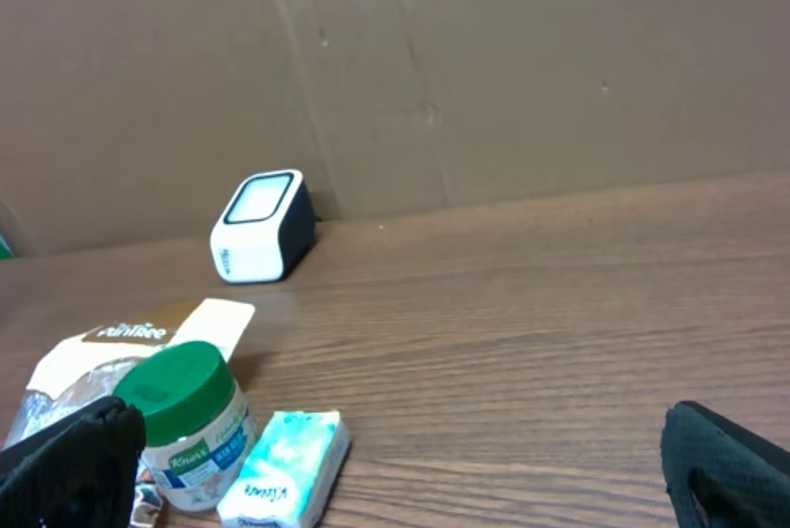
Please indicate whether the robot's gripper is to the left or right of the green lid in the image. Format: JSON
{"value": "right"}
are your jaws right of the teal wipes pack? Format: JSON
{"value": true}
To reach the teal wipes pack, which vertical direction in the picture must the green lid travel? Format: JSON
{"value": "down"}
